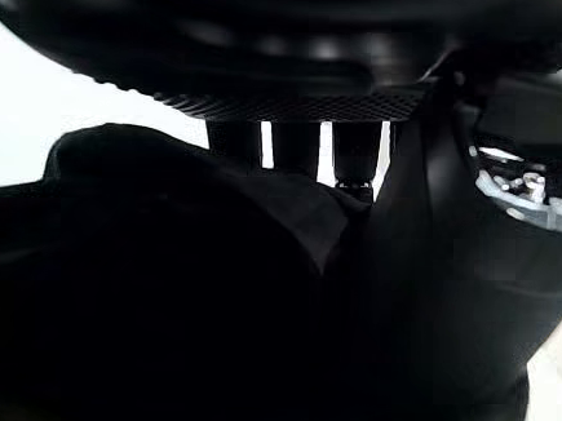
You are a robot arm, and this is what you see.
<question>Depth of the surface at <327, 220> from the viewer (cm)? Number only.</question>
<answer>9.5</answer>
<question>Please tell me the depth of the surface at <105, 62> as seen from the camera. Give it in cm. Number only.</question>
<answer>6.8</answer>
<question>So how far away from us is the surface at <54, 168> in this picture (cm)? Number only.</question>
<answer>10.9</answer>
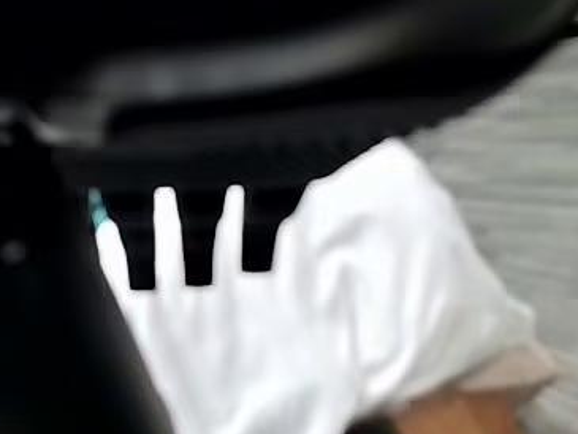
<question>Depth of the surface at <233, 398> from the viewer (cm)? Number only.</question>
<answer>46.3</answer>
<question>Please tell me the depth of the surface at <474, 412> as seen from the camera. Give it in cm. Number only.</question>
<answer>65.7</answer>
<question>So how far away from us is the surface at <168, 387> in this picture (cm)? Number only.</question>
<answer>44.7</answer>
